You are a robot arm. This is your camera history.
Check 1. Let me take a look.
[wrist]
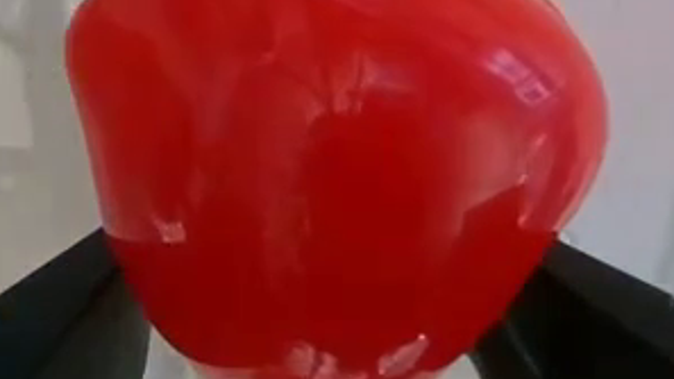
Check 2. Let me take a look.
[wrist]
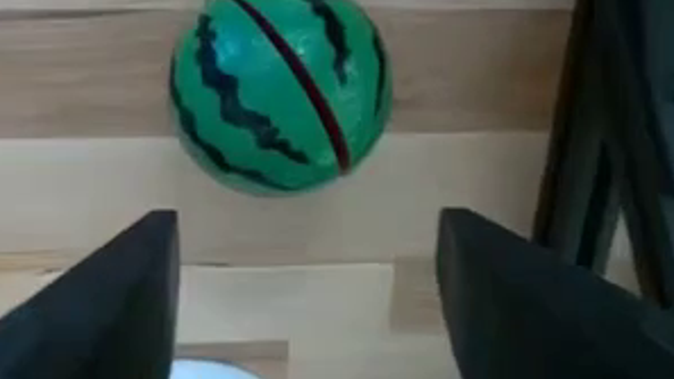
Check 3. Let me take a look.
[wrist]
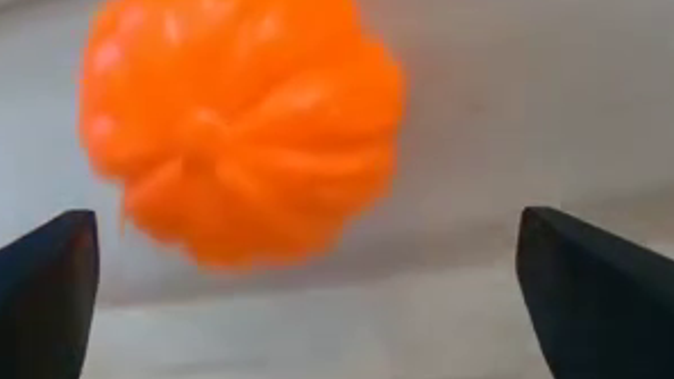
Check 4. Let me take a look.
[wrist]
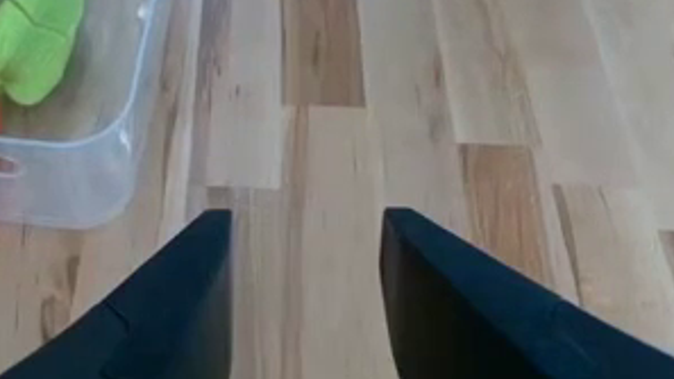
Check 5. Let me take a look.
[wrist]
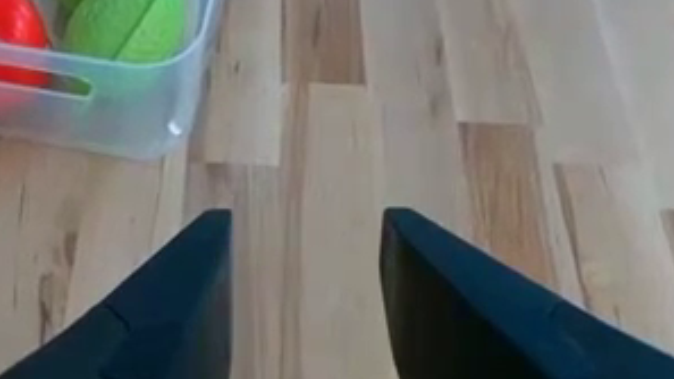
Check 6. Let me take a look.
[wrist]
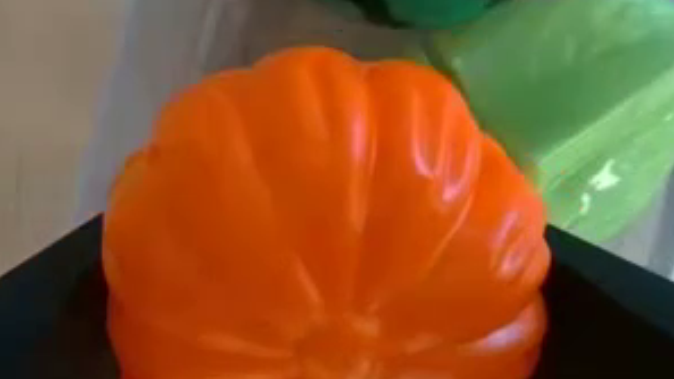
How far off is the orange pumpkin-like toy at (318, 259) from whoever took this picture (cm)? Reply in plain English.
Its depth is about 7.5 cm.
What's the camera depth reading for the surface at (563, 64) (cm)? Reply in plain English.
Approximately 12.8 cm.
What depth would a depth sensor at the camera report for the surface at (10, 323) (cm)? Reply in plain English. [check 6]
Roughly 6.8 cm from the viewpoint.
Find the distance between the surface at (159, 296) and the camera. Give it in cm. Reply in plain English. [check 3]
Roughly 15.7 cm from the viewpoint.
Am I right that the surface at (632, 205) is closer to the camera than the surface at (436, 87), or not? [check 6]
no
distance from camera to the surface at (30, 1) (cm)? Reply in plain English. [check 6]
The camera is 15.3 cm from the surface at (30, 1).
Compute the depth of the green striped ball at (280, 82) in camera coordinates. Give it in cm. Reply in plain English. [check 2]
It's 17.7 cm away.
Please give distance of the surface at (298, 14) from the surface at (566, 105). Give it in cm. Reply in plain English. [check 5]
The distance is about 14.5 cm.
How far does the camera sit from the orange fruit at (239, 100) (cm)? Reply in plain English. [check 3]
About 9.9 cm.
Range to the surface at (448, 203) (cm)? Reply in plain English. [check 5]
I'd say 35.1 cm.
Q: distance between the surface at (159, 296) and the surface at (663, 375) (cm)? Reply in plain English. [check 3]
It comes to 10.3 cm.
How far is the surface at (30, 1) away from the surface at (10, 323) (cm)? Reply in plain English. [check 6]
About 10.7 cm.
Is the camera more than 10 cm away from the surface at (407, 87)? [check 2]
yes
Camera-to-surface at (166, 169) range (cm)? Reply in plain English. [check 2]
Somewhere near 24.7 cm.
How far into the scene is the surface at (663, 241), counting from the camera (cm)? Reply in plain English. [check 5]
Roughly 36.0 cm from the viewpoint.
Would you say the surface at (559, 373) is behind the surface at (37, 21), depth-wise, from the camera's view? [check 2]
no
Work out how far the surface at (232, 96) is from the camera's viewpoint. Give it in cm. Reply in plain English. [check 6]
The camera is 7.9 cm from the surface at (232, 96).
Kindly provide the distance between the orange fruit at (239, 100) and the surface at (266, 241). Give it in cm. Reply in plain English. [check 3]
Somewhere around 2.2 cm.
